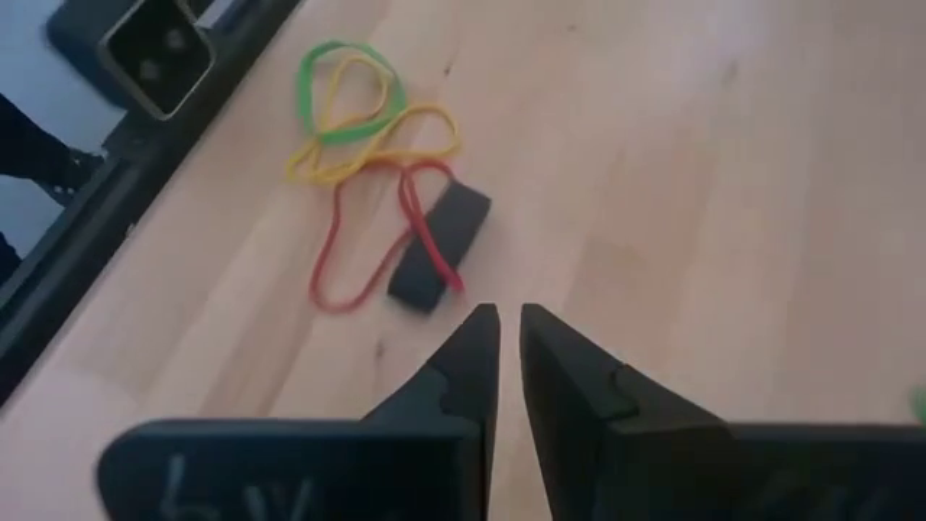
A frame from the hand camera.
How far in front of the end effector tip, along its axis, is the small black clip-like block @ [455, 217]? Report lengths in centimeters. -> 9.5 cm
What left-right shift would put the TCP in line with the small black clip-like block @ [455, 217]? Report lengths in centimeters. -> 1.3 cm left
